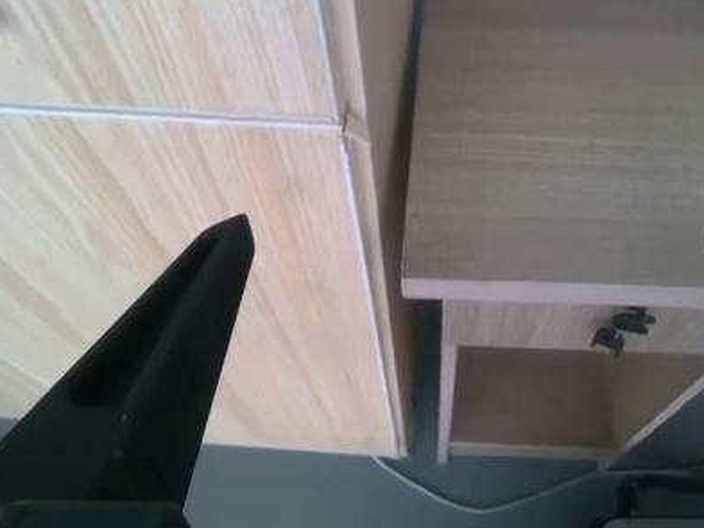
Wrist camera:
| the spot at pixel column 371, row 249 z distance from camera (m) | 0.438 |
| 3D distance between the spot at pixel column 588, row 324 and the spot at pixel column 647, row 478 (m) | 0.693 |
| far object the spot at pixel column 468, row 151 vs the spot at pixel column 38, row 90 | spot at pixel column 468, row 151 |
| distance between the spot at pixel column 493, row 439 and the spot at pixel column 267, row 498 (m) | 0.398 |
